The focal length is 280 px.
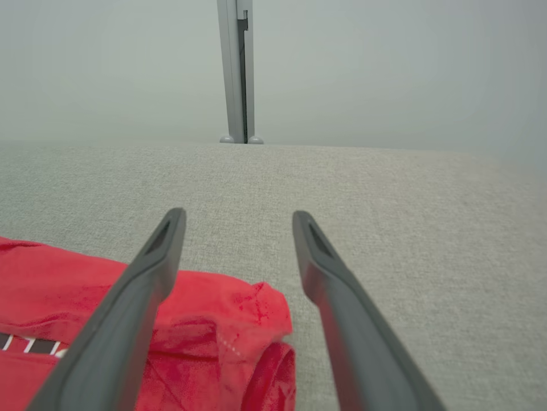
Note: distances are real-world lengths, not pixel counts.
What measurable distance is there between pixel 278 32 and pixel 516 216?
48.1 centimetres

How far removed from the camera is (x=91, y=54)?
0.580 meters

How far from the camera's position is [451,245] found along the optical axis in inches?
9.08

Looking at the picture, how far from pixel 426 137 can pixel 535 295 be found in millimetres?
503

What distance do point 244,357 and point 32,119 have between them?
936 mm

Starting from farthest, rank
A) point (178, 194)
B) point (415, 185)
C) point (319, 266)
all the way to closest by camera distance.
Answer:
point (415, 185) → point (178, 194) → point (319, 266)

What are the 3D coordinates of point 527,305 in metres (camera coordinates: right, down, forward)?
(0.165, 0.065, 0.192)

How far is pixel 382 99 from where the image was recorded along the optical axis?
59.1cm

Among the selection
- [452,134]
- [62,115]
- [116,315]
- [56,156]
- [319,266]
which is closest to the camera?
[116,315]

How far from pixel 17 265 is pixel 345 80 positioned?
1.957 ft

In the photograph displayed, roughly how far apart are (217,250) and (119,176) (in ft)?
0.558

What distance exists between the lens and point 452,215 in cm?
26.2

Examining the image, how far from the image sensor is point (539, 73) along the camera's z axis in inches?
20.88

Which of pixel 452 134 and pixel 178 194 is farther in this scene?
pixel 452 134

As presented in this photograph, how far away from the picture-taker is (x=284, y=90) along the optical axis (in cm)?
59.9

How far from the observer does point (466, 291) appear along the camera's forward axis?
0.649ft

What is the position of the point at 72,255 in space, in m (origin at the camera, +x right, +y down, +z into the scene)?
(-0.154, 0.038, 0.196)

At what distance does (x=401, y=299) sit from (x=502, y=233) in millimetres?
128

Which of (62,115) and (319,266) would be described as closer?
(319,266)

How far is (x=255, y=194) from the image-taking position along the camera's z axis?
0.275m

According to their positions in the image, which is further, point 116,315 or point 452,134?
point 452,134

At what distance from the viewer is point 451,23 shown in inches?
19.65

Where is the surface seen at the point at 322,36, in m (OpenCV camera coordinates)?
(0.092, -0.321, 0.531)
